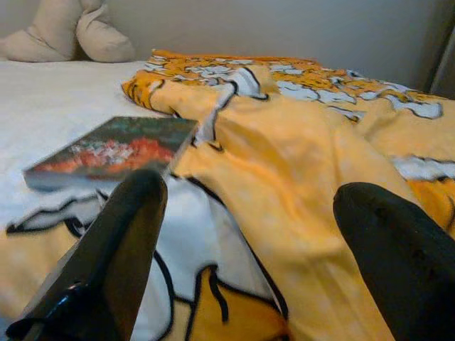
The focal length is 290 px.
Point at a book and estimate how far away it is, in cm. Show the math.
Location: (114, 150)
Opposite edges: (27, 185), (193, 121)
Size in pixels = √((193 - 27)² + (185 - 121)²) = 178 px
Real size ≈ 22.8 cm
Depth = focal length · real size / size in pixels = 290 · 22.8 / 178 = 37.1 cm
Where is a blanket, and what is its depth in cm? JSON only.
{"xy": [298, 163], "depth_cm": 26.1}
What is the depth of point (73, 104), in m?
0.572
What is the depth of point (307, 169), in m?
0.251
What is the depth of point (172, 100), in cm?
49.6
